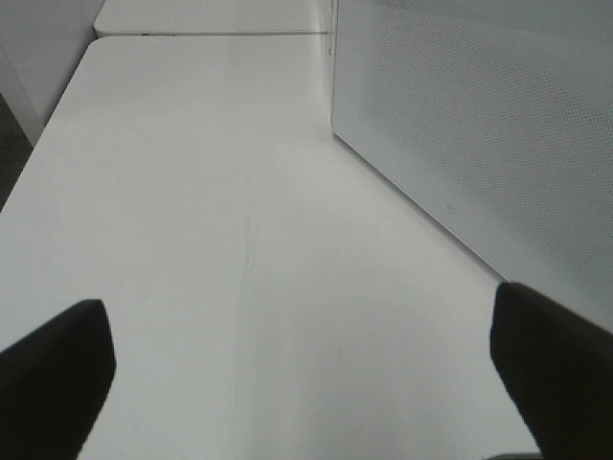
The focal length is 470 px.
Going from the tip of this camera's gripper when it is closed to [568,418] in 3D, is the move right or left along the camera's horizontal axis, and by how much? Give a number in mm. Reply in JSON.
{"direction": "right", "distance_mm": 51}

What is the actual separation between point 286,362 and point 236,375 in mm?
40

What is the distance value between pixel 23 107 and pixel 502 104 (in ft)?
1.732

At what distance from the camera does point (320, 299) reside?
1.348 ft

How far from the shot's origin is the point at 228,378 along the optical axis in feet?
1.200

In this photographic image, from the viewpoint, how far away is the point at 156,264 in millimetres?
436

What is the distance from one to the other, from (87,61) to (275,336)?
19.70 inches

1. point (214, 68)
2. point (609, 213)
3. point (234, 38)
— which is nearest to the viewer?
point (609, 213)

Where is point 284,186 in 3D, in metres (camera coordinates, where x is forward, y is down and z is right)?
(0.501, -0.024, -0.021)

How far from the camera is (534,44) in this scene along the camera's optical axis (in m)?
0.299

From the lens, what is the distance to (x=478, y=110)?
14.09 inches

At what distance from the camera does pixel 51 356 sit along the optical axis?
9.4 cm

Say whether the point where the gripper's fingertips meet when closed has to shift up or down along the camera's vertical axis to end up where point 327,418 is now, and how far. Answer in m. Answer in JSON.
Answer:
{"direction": "down", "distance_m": 0.120}

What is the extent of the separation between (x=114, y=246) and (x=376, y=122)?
0.921 ft

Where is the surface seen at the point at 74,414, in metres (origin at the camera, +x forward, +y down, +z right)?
(0.103, 0.044, -0.050)

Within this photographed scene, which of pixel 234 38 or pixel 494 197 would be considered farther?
pixel 234 38

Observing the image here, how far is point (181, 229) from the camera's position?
18.26 inches

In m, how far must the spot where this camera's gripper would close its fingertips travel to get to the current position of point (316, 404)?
0.258

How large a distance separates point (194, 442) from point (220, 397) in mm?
34

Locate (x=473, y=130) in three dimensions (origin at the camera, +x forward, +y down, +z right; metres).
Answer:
(0.370, -0.061, 0.132)

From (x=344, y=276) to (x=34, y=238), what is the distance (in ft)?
0.977

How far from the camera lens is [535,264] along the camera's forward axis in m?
0.379

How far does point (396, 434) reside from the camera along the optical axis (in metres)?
0.338

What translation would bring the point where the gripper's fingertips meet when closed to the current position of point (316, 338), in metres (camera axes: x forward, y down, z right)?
(0.266, 0.074, 0.010)

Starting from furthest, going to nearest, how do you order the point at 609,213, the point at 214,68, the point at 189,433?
the point at 214,68 > the point at 189,433 > the point at 609,213

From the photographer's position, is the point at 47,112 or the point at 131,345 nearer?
the point at 131,345

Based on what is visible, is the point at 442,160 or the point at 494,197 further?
the point at 442,160
